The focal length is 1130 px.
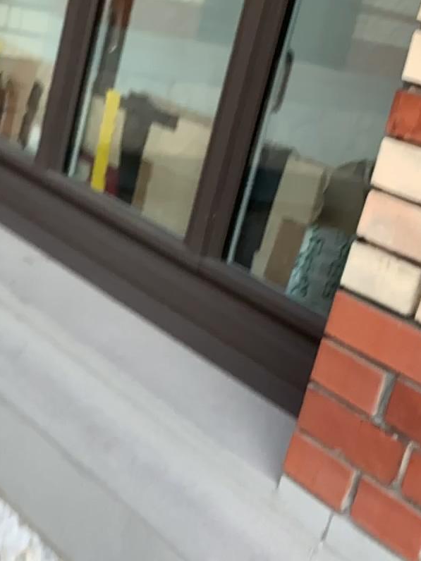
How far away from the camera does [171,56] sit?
294 centimetres

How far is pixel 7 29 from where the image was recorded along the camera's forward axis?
303 centimetres

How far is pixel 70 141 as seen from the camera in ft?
8.36

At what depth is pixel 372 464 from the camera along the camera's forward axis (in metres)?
1.47

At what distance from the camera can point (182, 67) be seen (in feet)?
9.62

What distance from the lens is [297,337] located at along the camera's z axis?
1.95m

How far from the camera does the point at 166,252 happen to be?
2174mm

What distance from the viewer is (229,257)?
83.4 inches
